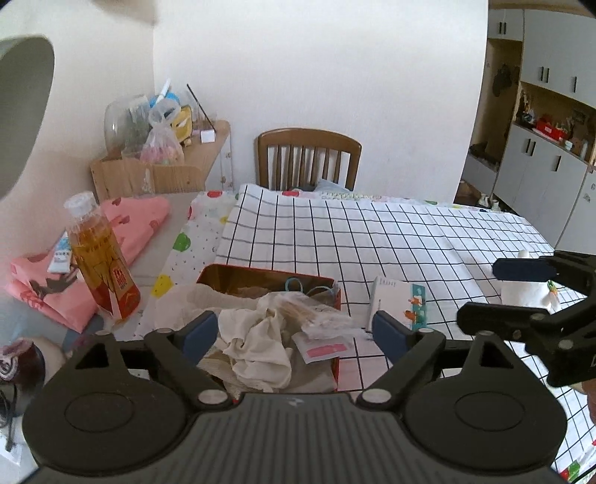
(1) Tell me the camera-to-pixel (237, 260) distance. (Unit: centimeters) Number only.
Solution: 48.1
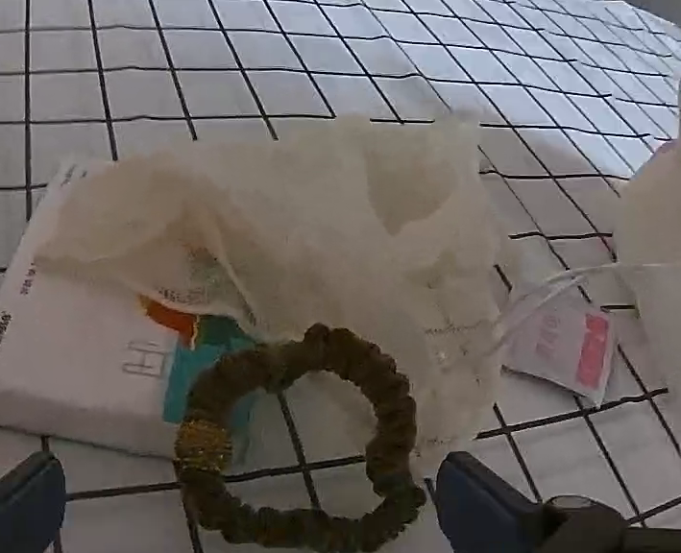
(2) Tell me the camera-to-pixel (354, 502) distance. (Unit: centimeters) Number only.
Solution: 21.6
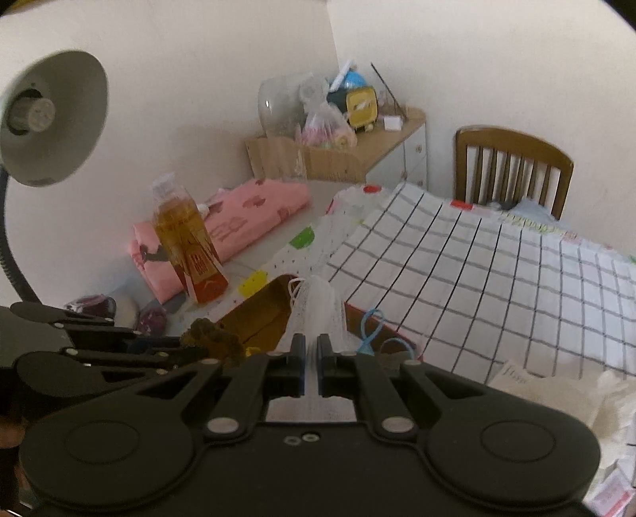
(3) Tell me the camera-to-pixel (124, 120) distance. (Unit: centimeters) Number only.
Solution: 48.6
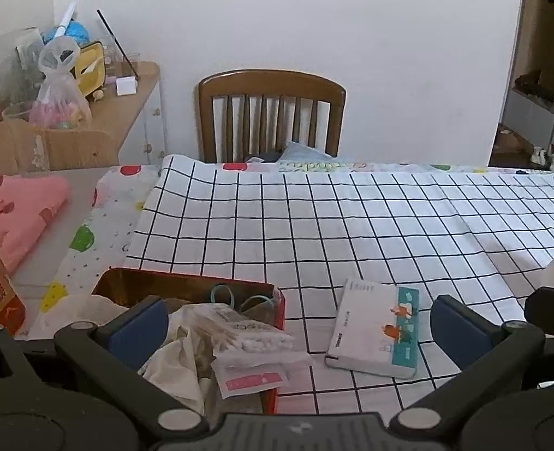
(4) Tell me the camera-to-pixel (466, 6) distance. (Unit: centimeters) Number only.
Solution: 119.7
